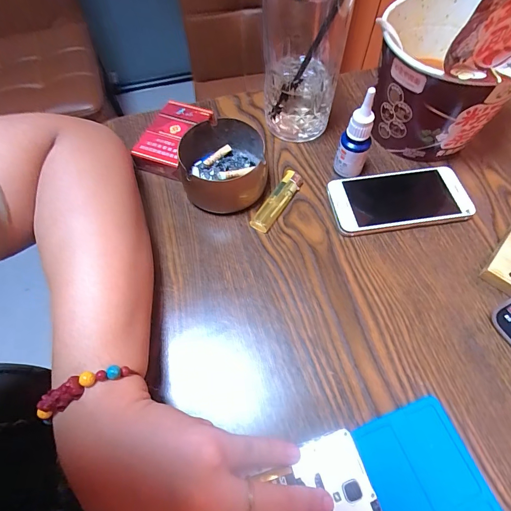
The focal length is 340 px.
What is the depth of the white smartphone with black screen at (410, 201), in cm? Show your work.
Edge pixels: (332, 209), (466, 191)
True size ~ 13.7 cm
Size in the image = sqrt((466 - 332)**2 + (209 - 191)**2) = 135 px
Depth = focal length * true size / size in the image = 340 * 13.7 / 135 = 34.5 cm
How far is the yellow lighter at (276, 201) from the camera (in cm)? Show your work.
Edge pixels: (297, 173), (255, 229)
True size ~ 7.2 cm
Size in the image = sqrt((297 - 255)**2 + (229 - 173)**2) = 70 px
Depth = focal length * true size / size in the image = 340 * 7.2 / 70 = 35.0 cm
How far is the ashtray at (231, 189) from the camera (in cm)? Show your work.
Edge pixels: (222, 117), (222, 214)
True size ~ 9.8 cm
Size in the image = 214 - 117 = 97 px
Depth = focal length * true size / size in the image = 340 * 9.8 / 97 = 34.4 cm
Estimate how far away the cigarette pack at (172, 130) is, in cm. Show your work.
Edge pixels: (190, 104), (150, 171)
True size ~ 8.7 cm
Size in the image = sqrt((190 - 150)**2 + (171 - 104)**2) = 78 px
Depth = focal length * true size / size in the image = 340 * 8.7 / 78 = 37.9 cm
